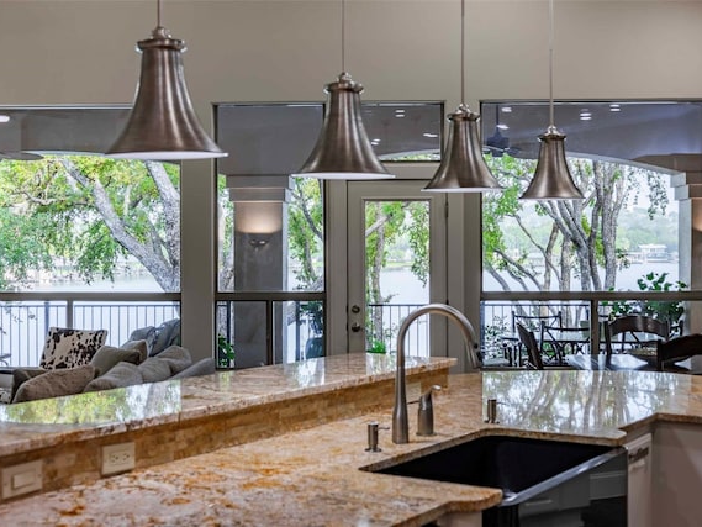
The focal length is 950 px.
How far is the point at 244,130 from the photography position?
8163 mm

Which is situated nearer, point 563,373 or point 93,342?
point 563,373

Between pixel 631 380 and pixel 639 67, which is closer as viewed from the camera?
pixel 631 380

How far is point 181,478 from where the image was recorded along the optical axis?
8.06 ft

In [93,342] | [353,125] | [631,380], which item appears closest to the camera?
[353,125]

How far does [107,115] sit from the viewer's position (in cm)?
820

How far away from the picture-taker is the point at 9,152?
826cm

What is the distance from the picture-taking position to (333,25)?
8046mm

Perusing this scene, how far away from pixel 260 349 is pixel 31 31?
3340mm

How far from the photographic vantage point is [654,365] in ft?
22.0

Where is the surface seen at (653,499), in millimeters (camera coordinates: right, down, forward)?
(1114, 868, 3529)

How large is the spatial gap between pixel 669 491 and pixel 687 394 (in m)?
0.58

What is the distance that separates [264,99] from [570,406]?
5112 mm

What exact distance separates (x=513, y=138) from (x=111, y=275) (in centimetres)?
364

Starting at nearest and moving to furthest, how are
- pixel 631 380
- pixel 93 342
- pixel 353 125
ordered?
pixel 353 125, pixel 631 380, pixel 93 342

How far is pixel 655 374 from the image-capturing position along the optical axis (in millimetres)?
4620

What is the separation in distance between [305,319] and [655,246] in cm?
304

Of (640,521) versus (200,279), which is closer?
(640,521)

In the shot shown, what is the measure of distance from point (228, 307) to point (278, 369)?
15.4 feet

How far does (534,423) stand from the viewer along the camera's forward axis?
10.6 feet

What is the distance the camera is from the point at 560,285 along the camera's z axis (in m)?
8.12

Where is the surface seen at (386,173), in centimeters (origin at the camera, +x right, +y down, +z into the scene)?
(11, -29, 302)

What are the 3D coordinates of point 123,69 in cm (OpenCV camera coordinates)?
(-192, -164, 805)
